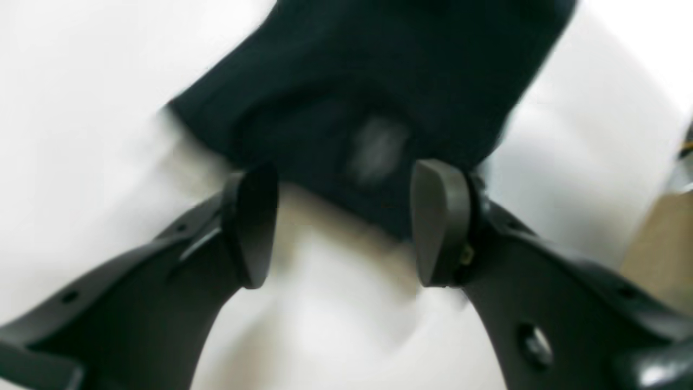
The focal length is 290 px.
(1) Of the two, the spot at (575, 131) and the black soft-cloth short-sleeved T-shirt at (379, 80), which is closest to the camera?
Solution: The black soft-cloth short-sleeved T-shirt at (379, 80).
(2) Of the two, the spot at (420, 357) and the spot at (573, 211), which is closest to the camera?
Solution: The spot at (420, 357).
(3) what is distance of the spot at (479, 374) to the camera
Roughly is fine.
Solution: Approx. 0.19 m.
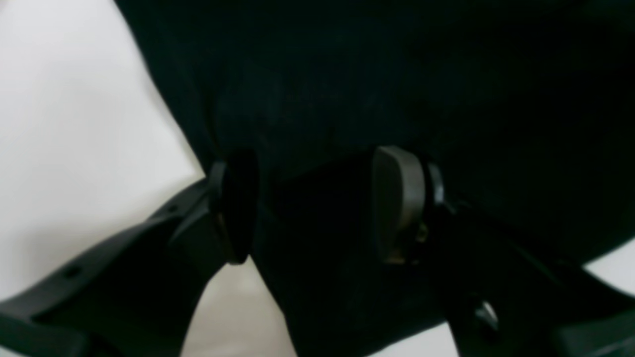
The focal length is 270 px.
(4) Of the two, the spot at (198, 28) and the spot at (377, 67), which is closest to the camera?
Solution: The spot at (377, 67).
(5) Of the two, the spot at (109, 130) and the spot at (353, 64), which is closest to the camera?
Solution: The spot at (353, 64).
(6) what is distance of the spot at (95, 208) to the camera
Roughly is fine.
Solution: Approx. 0.17 m.
